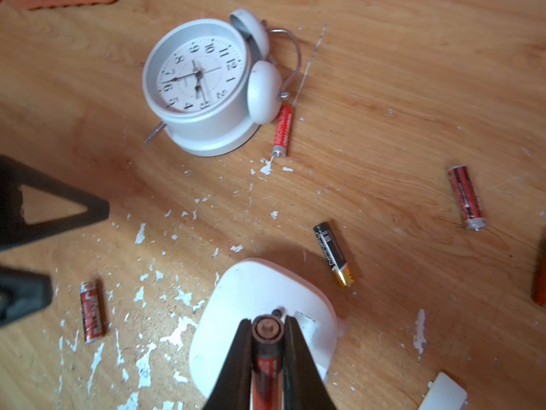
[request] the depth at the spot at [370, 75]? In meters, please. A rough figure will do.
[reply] That's 0.23 m.
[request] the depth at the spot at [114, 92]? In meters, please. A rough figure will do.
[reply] That's 0.28 m.
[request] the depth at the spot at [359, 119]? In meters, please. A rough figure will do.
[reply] That's 0.22 m.
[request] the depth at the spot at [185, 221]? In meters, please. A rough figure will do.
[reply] That's 0.22 m.
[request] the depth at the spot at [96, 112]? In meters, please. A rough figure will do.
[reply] That's 0.28 m.
